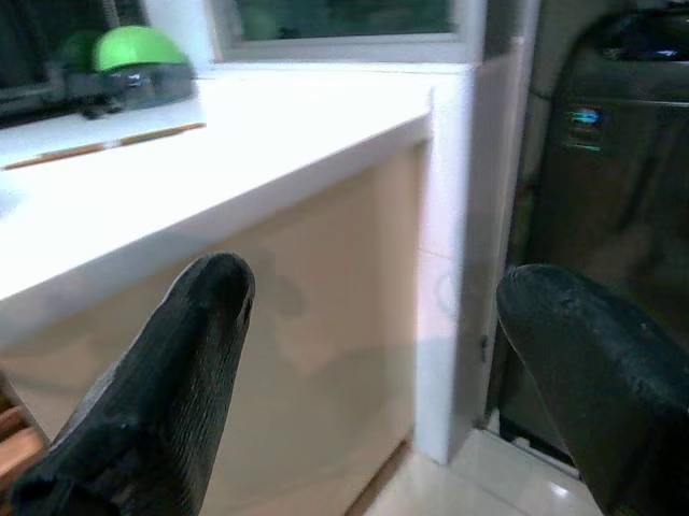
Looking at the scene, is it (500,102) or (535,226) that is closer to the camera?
(500,102)

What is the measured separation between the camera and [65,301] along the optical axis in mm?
291

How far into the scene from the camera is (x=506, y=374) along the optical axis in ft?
2.809

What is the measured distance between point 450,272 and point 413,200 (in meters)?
0.123

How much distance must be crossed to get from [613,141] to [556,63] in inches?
5.11

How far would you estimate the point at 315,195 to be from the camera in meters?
0.461

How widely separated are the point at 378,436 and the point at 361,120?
545 millimetres

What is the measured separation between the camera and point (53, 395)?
1.042 feet

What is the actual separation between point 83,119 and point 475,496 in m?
1.001

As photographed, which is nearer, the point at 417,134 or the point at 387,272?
the point at 417,134

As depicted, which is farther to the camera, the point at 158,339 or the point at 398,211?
the point at 398,211

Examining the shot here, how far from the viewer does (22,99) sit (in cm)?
82.5

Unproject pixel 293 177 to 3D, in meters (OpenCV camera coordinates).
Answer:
(-0.050, -0.072, 0.413)

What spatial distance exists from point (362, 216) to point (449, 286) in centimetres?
20.7

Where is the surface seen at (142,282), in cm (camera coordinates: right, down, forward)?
(-15.7, 2.2, 33.6)

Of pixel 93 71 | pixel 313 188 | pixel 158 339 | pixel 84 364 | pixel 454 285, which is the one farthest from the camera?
pixel 93 71

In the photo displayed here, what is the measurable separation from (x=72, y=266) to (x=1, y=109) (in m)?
0.747

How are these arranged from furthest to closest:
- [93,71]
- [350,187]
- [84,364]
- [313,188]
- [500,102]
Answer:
1. [93,71]
2. [500,102]
3. [350,187]
4. [313,188]
5. [84,364]

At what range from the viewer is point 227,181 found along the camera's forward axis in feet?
1.310

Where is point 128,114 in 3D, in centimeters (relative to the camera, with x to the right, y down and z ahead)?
(-38.3, -24.7, 76.5)

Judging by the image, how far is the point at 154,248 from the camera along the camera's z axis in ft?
1.074

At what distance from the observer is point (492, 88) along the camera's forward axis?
0.554 metres

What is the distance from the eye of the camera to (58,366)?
1.033 feet
